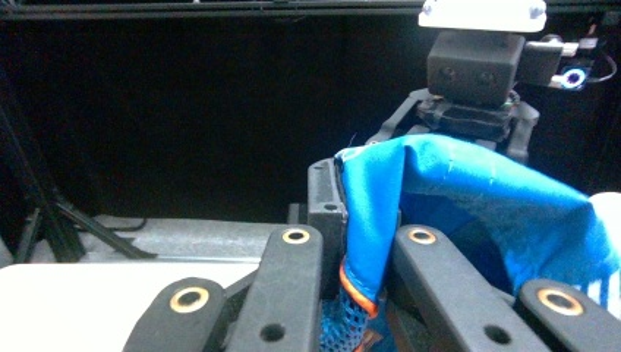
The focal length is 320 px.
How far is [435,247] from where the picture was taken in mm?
70

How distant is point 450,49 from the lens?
0.18 m

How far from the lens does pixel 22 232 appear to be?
1253 millimetres

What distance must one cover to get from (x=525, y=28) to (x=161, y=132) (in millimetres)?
1466

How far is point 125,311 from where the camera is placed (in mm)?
418

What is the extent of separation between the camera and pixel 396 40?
1.14 m

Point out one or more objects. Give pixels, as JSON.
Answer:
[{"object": "cloth", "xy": [453, 198]}]

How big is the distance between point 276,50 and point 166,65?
45.4cm

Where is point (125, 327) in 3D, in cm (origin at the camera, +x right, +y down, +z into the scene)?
(-23.3, 19.0, 39.7)

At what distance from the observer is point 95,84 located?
1320mm

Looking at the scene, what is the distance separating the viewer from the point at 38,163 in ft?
3.92

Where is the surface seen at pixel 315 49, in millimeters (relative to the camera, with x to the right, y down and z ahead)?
(18, -475, 1185)

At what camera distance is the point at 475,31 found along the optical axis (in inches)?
7.00

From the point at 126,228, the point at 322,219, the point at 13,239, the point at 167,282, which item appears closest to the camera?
the point at 322,219

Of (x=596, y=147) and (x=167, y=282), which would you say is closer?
(x=167, y=282)

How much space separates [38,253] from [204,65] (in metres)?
1.07

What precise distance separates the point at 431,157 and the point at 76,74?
163.7 cm

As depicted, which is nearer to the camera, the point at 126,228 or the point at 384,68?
the point at 384,68
